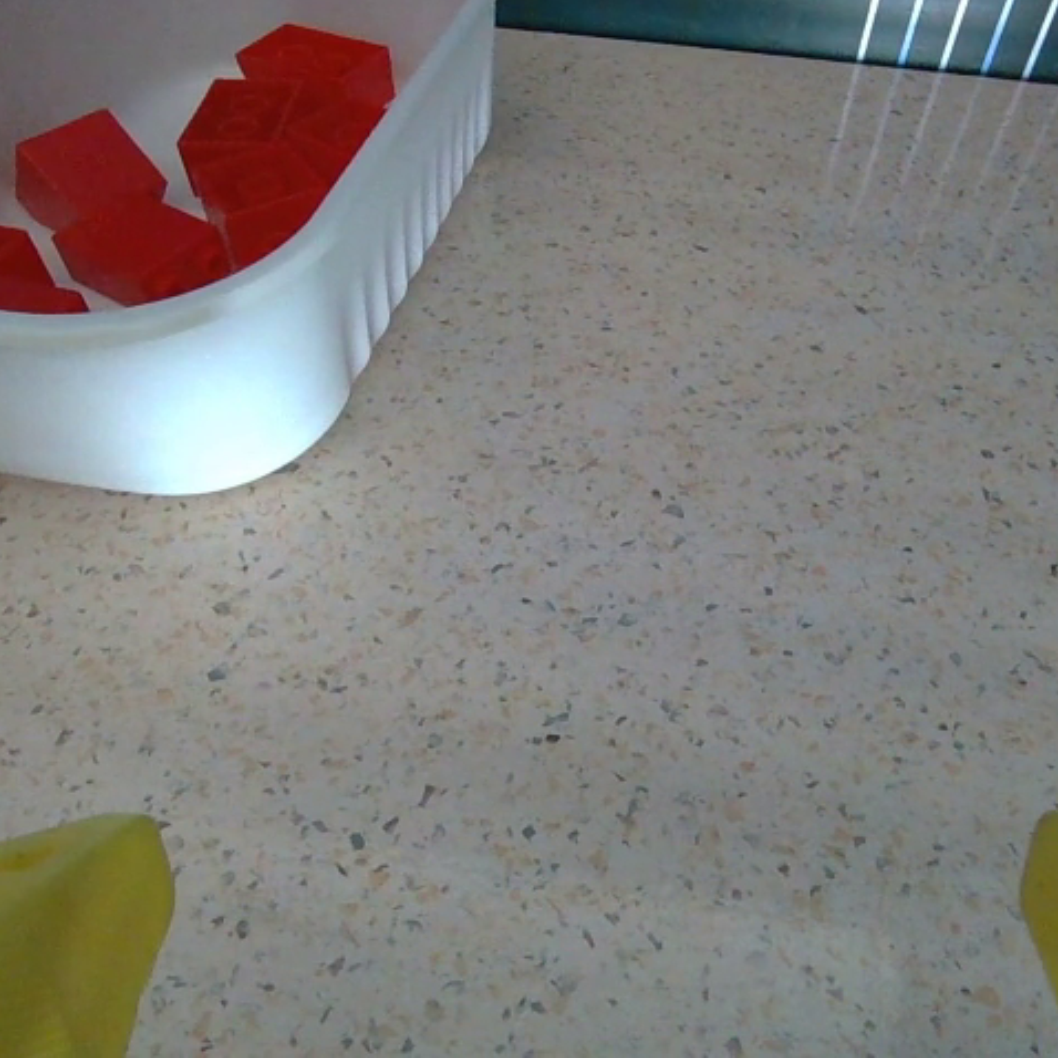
I want to know how far the red lego near (78, 167) is from the camera. Measure in m. Use a full sentence.
Answer:
The depth of the red lego near (78, 167) is 0.269 m.
To pick up the red lego near (78, 167), how wide is it across? Measure in m. Use a full sentence.
Answer:
Edge to edge, the red lego near (78, 167) spans 0.041 m.
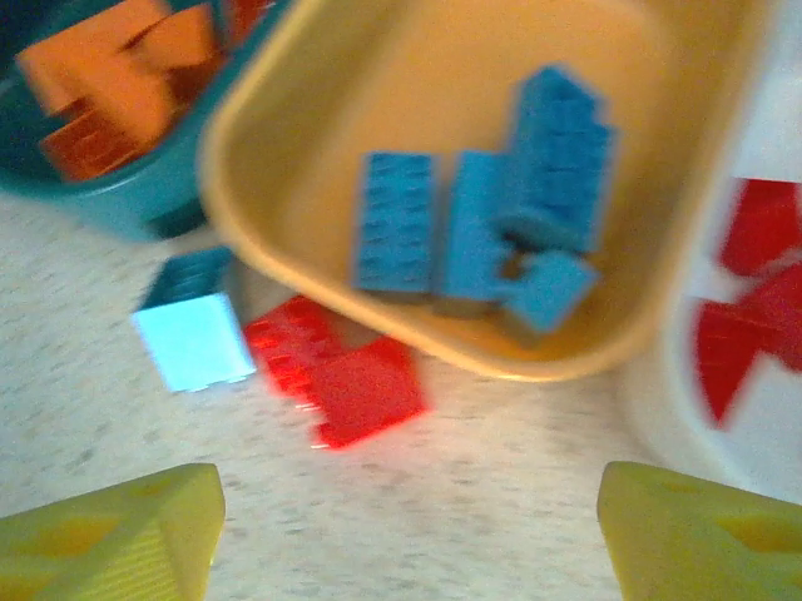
I want to know how far the red lego near (366, 388) is from the camera. Measure in m. Use a full sentence.
Answer:
The depth of the red lego near (366, 388) is 0.179 m.
To pick up the light blue brick near (184, 319), how wide is it across? Measure in m. Use a full sentence.
Answer:
Edge to edge, the light blue brick near (184, 319) spans 0.034 m.
